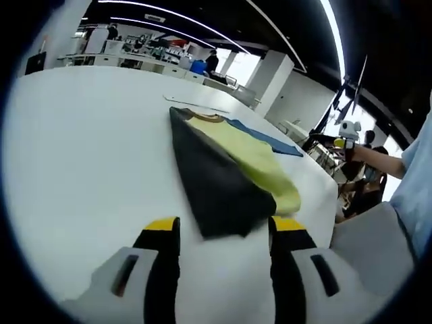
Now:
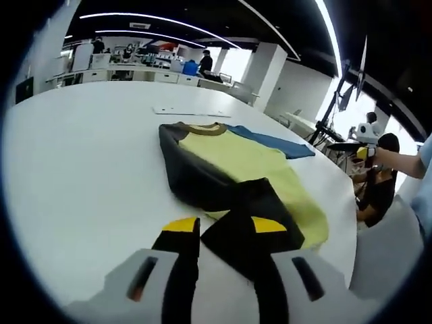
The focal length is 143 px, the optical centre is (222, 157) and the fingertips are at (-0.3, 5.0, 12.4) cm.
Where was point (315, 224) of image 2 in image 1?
[287, 195]
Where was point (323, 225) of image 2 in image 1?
[295, 197]
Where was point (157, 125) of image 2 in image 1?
[168, 108]
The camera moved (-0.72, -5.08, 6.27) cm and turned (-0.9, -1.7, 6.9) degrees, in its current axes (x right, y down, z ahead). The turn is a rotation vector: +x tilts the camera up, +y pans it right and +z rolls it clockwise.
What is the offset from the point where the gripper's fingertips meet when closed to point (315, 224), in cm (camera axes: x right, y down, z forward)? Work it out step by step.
In image 1: (287, 195)
Lens distortion: too large to triangulate
Depth by eye ≈ 15.9 cm
Right of the camera ≈ 13.7 cm
Down from the camera ≈ 9.8 cm
Offset = (right, down, depth) − fingertips = (13.7, 9.8, 15.9) − (-0.3, 5.0, 12.4) = (14.0, 4.8, 3.5) cm
If I closed now, would that point be between the fingertips? no
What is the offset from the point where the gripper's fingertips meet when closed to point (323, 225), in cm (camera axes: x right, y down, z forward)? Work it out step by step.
In image 1: (295, 197)
Lens distortion: too large to triangulate
Depth by eye ≈ 15.3 cm
Right of the camera ≈ 15.0 cm
Down from the camera ≈ 10.1 cm
Offset = (right, down, depth) − fingertips = (15.0, 10.1, 15.3) − (-0.3, 5.0, 12.4) = (15.3, 5.1, 2.9) cm
If I closed now, would that point be between the fingertips? no
